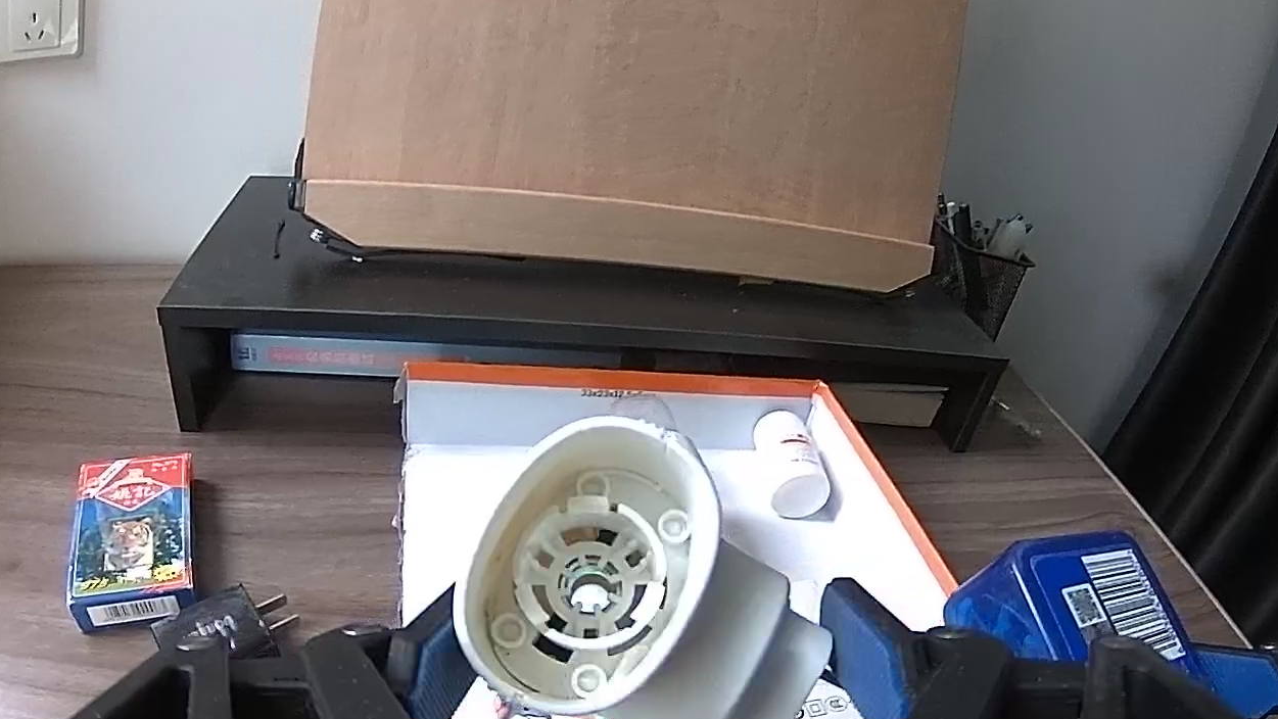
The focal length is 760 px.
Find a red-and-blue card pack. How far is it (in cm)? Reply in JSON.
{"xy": [132, 516], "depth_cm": 27.6}
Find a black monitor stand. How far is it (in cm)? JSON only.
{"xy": [256, 272], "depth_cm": 35.2}
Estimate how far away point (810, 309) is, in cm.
44.2
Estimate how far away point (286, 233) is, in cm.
39.2
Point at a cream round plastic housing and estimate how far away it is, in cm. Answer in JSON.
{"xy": [603, 594], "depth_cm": 12.5}
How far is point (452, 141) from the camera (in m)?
0.380
